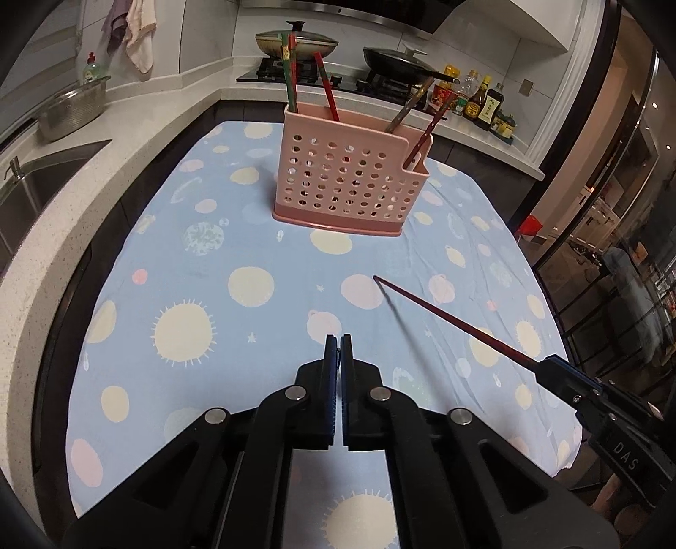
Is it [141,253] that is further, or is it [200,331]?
[141,253]

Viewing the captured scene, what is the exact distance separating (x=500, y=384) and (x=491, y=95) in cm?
124.6

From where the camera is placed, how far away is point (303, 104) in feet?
0.861

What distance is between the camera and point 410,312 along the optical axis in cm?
28.6

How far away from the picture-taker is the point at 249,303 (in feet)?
0.810

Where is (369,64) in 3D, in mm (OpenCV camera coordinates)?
(122, -841, 790)

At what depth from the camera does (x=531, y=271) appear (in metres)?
0.418

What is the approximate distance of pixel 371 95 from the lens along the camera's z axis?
0.718 m

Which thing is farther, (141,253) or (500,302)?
(500,302)

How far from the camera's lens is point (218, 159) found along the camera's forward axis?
39.3 cm

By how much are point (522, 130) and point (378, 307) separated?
4.354 ft

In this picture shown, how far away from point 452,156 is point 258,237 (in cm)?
82.2

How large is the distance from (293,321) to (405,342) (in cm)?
11.8

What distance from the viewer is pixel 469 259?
1.236ft

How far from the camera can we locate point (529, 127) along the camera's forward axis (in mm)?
868

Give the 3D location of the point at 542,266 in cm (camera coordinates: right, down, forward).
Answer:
(96.9, -3.5, 95.7)

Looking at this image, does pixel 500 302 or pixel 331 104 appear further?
pixel 500 302

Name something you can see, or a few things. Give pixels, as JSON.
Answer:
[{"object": "counter", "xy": [51, 237]}]
